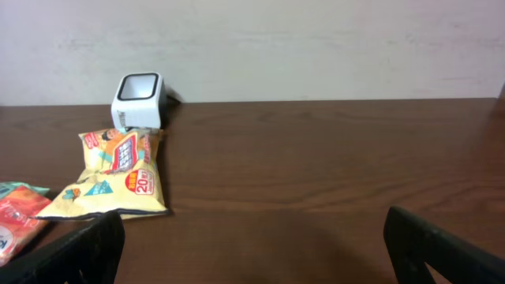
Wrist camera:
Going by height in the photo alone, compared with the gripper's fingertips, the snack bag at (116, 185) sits higher.
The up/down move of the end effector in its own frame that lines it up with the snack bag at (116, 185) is 10 centimeters down.
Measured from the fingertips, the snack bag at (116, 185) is 26 centimeters away.
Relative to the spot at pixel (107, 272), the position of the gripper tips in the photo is higher.
